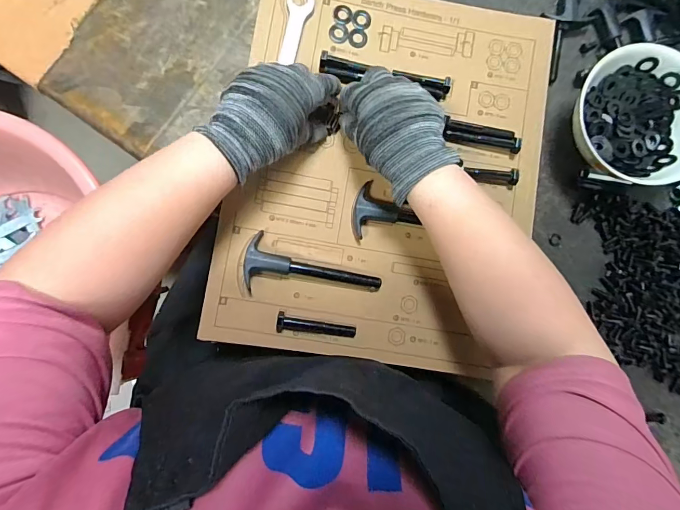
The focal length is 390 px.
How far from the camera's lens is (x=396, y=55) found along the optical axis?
40.8 cm

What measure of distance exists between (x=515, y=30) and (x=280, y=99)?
0.923ft

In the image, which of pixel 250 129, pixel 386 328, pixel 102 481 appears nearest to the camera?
pixel 102 481

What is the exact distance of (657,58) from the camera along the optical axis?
0.39 meters

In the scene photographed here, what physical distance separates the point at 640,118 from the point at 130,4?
1.772 feet

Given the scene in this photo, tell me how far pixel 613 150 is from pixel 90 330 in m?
0.49

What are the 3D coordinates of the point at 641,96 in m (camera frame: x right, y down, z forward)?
(0.316, -0.166, 0.410)

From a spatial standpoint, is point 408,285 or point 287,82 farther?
point 408,285

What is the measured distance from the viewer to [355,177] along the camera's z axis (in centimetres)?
39.2

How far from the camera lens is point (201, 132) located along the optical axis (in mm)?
296

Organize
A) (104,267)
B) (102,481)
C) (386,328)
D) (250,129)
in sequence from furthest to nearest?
(386,328) > (250,129) > (104,267) > (102,481)

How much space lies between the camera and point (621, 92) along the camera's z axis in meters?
0.41

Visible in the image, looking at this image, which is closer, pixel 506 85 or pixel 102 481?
pixel 102 481

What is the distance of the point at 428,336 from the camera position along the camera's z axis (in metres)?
0.39

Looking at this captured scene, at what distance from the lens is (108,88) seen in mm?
392

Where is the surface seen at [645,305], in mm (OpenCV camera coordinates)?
(324, 53, 414)

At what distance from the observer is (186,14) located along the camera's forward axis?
0.40 m

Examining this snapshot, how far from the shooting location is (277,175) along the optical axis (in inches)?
15.13

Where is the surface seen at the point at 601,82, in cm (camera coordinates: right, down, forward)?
(27.0, -17.8, 40.3)

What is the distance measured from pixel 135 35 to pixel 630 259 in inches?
22.08

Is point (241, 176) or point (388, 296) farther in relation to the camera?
point (388, 296)

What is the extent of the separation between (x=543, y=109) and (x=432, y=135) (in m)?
0.17

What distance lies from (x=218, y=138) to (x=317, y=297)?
0.17 meters
